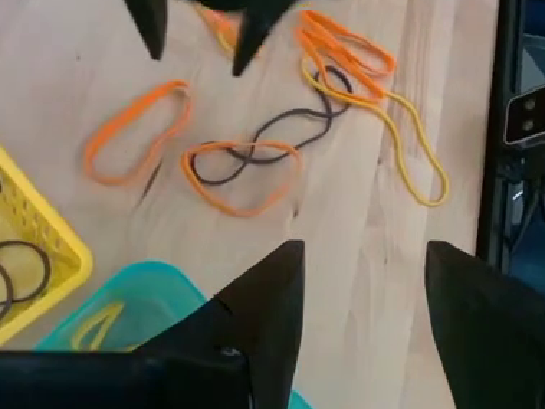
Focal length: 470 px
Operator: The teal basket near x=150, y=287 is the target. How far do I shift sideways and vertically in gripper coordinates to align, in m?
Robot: Shift 0.08 m to the left and 0.06 m down.
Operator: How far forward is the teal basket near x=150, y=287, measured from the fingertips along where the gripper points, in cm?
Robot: About 9 cm.
